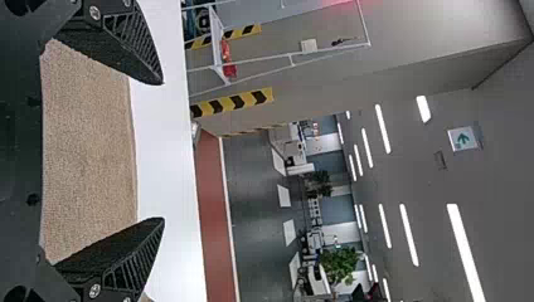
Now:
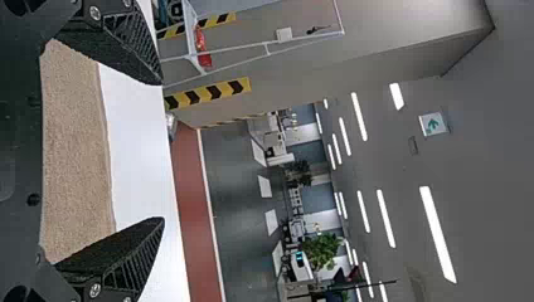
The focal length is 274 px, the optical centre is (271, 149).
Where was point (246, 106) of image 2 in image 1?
[268, 116]
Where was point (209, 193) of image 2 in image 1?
[229, 201]
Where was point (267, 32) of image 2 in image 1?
[292, 43]
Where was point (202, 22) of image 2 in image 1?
[228, 33]
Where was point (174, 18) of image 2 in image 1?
[201, 29]
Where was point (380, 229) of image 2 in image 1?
[403, 245]
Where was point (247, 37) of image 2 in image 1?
[272, 48]
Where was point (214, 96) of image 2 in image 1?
[237, 105]
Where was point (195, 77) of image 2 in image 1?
[220, 87]
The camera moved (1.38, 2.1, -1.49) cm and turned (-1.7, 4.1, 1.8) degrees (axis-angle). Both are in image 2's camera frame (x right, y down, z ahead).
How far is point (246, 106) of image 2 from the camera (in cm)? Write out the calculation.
Match in image 1: (268, 116)
Lens distortion: small
With the camera's turn undone = (268, 116) rotated by (1.7, -4.1, -1.8) degrees = (247, 108)
Parallax in y = 108 - 106 = 2 px, too small to triangulate
Estimated depth ~ 265.8 cm
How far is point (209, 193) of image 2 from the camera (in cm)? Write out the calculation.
Match in image 1: (229, 201)
Lens distortion: small
With the camera's turn undone = (229, 201) rotated by (1.7, -4.1, -1.8) degrees = (211, 195)
Parallax in x = 211 - 209 = 2 px, too small to triangulate
Estimated depth ~ 323.9 cm
